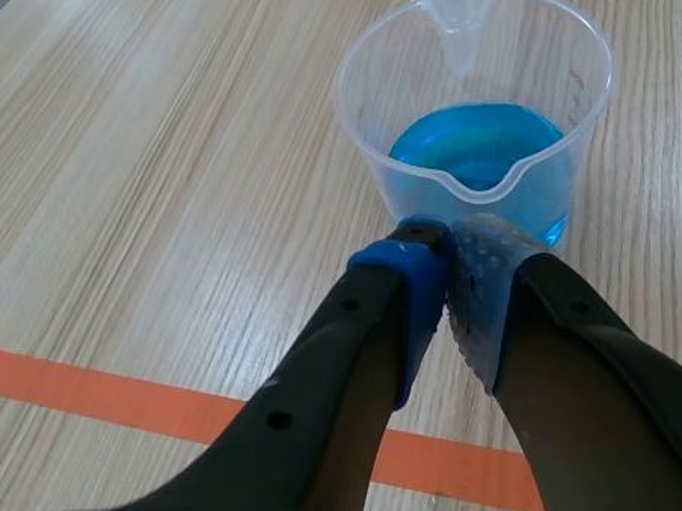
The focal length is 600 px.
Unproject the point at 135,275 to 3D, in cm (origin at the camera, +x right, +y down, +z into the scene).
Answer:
(-10.0, 1.0, 30.0)

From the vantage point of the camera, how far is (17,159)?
37.3 centimetres

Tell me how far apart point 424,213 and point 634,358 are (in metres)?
0.130

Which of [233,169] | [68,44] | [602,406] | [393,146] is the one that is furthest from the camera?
[68,44]

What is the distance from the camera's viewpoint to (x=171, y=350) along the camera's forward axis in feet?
0.888

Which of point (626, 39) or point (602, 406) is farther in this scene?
point (626, 39)

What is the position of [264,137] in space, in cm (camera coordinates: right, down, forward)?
(-4.1, -6.5, 33.1)

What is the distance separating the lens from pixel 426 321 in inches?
4.48

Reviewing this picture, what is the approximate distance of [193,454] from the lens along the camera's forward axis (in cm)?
24.1

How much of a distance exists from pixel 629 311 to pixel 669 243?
3.7 centimetres

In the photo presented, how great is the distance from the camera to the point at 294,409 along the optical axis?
7.0 centimetres

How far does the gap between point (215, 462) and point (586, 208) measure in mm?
232

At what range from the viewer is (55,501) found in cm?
24.6

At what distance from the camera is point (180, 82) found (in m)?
0.377

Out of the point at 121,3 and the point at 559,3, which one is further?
the point at 121,3

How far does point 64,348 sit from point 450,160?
0.649 ft

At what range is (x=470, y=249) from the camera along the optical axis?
11.5cm
